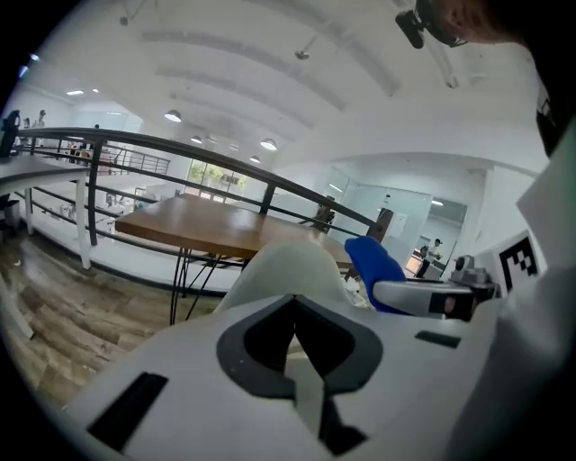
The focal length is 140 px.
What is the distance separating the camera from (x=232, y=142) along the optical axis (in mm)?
4925

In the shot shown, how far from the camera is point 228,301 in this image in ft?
0.817

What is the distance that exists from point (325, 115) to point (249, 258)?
4377mm

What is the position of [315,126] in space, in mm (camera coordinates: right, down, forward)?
(793, -3256, 3635)

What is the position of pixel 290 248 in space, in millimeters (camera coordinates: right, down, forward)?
(0, 47, 353)

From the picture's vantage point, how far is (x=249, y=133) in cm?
461.1

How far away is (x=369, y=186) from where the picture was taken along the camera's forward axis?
3.934 metres

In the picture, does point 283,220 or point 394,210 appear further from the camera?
point 394,210

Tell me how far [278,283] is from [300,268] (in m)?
0.072

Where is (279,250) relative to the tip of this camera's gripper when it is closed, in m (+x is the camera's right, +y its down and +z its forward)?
(-0.035, -0.002, 0.224)

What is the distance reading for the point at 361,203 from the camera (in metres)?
4.109

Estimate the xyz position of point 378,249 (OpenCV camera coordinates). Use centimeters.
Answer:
(10.2, 2.3, 14.1)

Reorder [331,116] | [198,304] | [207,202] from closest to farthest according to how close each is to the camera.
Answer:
[207,202] < [198,304] < [331,116]

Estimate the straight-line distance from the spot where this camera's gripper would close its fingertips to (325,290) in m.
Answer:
0.337

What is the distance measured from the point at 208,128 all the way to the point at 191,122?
0.750 m

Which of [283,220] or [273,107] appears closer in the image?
[283,220]

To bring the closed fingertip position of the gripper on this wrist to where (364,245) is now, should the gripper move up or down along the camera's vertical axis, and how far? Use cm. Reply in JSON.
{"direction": "up", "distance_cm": 3.5}

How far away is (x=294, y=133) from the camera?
4255mm

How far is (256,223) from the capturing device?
23.79 inches

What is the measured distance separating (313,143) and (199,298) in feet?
14.649

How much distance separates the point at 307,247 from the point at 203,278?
1002 mm

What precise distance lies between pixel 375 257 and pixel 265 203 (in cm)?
89.4

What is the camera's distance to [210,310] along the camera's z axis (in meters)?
0.801

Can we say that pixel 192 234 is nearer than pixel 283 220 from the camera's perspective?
Yes

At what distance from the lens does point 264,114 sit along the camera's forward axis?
353.5cm

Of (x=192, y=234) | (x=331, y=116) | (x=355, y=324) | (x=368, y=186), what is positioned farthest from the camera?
(x=368, y=186)

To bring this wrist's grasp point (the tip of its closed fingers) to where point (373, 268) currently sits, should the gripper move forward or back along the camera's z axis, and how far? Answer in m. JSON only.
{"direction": "forward", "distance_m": 0.023}
